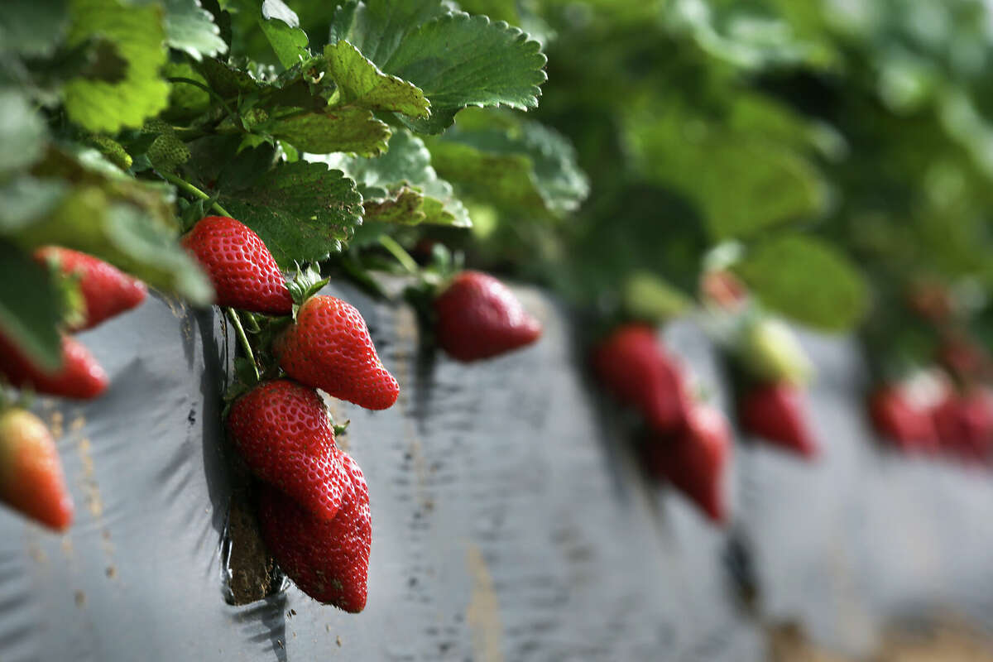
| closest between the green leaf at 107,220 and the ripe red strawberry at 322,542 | the green leaf |
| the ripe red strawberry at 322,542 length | 4.6 centimeters |
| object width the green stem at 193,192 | 0.3 centimeters |
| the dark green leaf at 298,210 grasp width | 4.2 centimeters |
